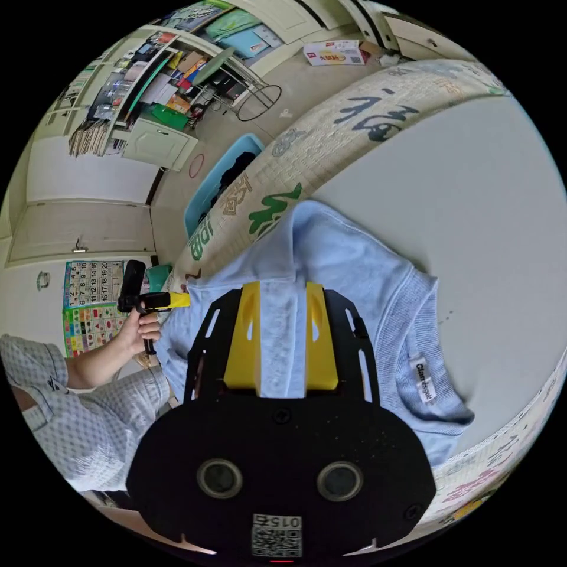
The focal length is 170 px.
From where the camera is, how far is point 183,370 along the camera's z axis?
40.0 centimetres

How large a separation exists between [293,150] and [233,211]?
0.165 metres

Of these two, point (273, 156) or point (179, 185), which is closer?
point (273, 156)

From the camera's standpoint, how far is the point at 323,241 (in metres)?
0.191

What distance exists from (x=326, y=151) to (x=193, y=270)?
394mm

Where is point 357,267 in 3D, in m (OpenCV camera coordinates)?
(0.082, -0.022, 0.176)

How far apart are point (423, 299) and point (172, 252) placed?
2.259m

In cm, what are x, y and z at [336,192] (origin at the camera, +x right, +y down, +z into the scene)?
(6.4, -11.6, 17.9)

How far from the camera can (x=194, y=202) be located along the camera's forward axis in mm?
819

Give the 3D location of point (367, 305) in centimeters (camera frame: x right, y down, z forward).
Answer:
(9.5, 2.0, 17.5)

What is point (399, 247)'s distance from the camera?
0.149 meters

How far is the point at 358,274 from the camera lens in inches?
6.95

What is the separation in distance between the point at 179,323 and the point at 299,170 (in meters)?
0.475

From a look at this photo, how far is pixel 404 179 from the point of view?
13.9cm

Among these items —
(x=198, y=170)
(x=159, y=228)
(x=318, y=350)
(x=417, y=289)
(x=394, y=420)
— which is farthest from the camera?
(x=159, y=228)

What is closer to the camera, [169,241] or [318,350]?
[318,350]

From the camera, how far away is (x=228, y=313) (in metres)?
0.090

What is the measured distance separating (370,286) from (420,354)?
103 mm

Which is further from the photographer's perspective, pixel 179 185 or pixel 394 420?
pixel 179 185

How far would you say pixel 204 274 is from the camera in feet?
1.194

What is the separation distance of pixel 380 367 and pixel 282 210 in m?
0.262

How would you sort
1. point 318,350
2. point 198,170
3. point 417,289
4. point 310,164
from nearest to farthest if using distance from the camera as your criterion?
1. point 318,350
2. point 417,289
3. point 310,164
4. point 198,170

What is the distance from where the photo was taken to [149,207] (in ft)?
7.786
